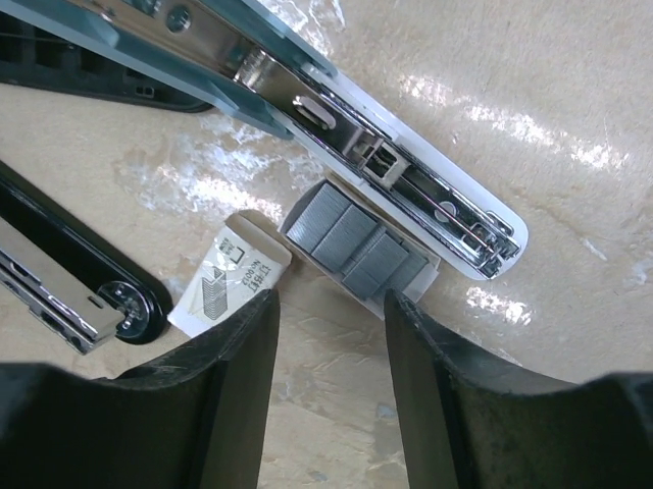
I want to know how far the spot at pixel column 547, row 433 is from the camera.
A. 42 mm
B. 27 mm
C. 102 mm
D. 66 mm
A.
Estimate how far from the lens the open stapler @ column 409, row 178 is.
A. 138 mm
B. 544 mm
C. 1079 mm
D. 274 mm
A.
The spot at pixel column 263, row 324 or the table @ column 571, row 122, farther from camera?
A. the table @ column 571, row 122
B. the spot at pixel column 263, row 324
A.
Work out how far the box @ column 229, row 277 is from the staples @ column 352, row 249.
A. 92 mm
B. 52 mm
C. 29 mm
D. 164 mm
B.
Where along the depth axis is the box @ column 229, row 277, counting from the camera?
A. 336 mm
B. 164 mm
B.
